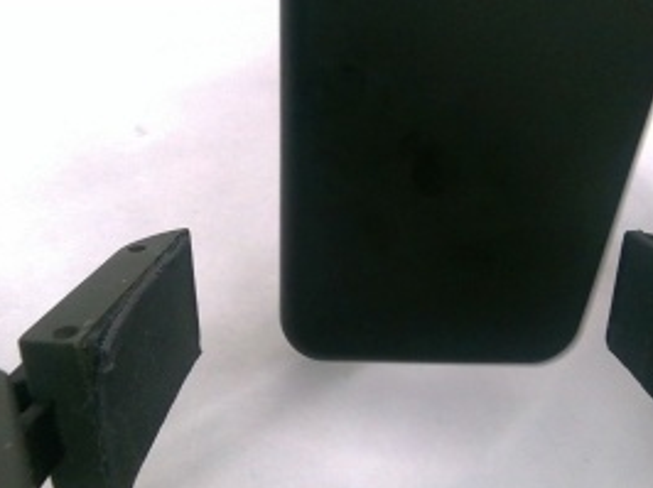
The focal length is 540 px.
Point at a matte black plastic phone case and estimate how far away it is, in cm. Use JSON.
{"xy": [472, 64], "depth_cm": 10.4}
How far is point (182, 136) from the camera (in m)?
0.200
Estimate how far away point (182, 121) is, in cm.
20.4
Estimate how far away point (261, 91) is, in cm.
23.1
